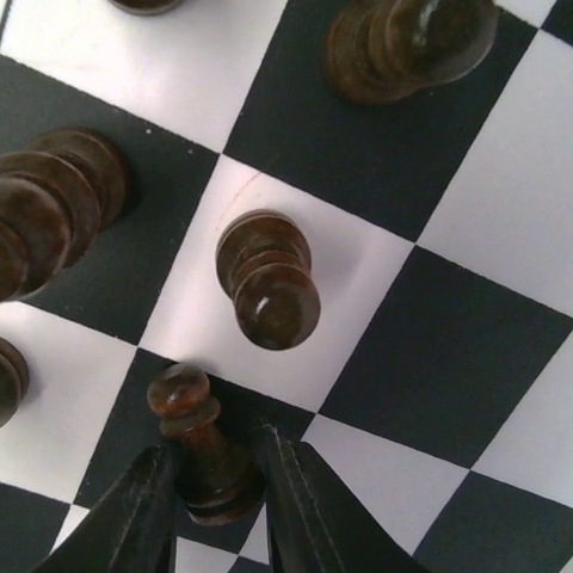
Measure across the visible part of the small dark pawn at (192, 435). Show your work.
True span ≈ 2.9 cm
Endpoints: (158, 374), (238, 517)
Apparent span = √((238 - 158)² + (517 - 374)²) = 164 px
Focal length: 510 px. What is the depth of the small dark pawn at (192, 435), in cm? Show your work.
Distance = focal length · true span / apparent span = 510 · 2.9 / 164 = 9.0 cm
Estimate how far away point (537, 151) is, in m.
0.08
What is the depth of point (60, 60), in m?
0.08
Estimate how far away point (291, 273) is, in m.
0.06
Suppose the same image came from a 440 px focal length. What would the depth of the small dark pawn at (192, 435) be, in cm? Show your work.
Distance = focal length · true span / apparent span = 440 · 2.9 / 164 = 7.8 cm
